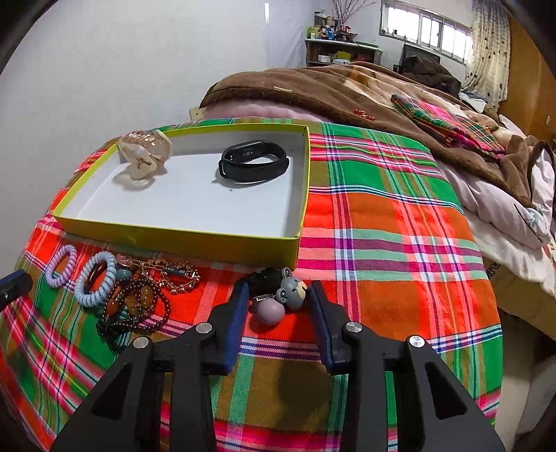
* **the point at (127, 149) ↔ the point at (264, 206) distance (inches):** 7.2
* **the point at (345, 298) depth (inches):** 4.7
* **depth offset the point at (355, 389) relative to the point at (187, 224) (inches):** -4.5
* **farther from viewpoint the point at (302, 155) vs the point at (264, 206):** point at (302, 155)
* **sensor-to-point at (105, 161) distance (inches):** 8.6
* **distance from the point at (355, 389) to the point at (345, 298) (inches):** 3.0
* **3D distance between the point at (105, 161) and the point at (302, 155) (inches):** 10.6
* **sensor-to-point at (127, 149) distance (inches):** 7.6
